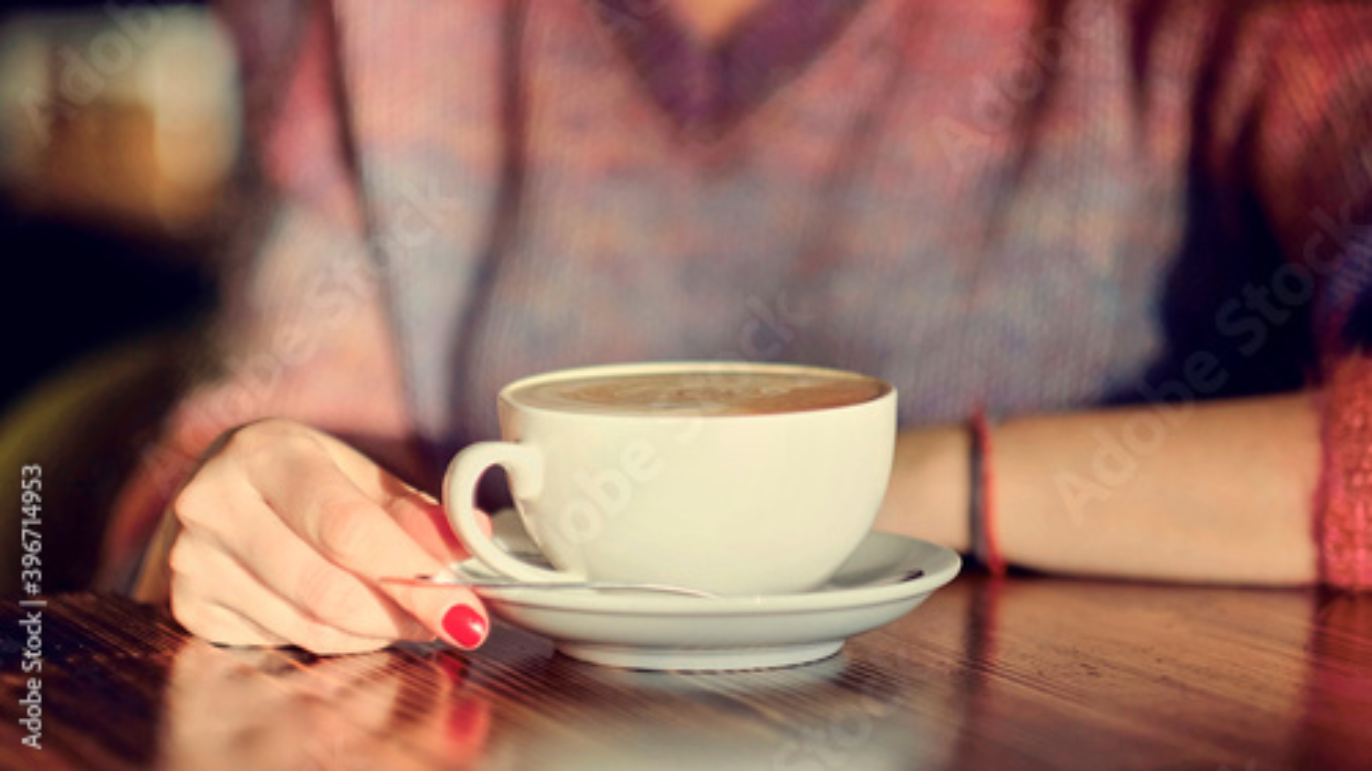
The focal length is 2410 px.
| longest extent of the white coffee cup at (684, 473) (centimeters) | 13 |
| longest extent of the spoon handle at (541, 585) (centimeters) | 10 |
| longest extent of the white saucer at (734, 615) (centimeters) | 14 |
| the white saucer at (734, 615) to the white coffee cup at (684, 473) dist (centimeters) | 4 |
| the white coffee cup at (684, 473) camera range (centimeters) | 71 |
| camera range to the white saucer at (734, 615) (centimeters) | 71 |
